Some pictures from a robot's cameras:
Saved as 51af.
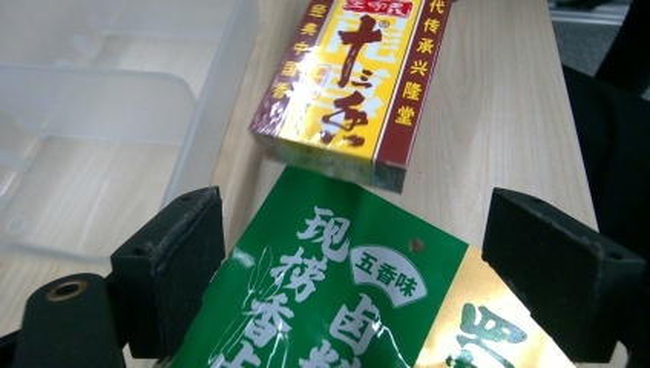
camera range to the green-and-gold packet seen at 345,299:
0.161 metres.
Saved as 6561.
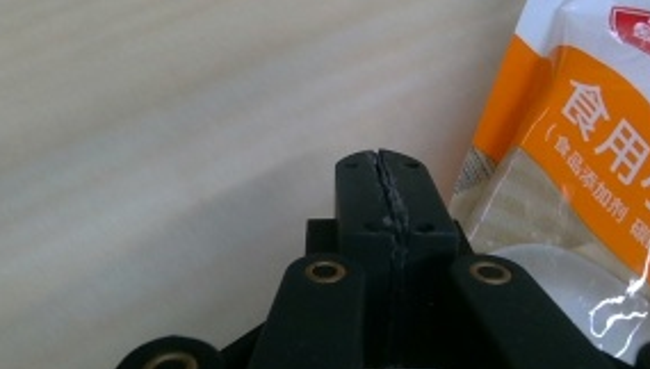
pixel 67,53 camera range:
0.149 metres.
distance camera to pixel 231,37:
0.154 metres.
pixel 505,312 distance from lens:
0.064 metres.
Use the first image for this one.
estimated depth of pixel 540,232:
0.075 metres.
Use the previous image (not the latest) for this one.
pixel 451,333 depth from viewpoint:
0.152 metres.
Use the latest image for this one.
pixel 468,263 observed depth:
0.076 metres.
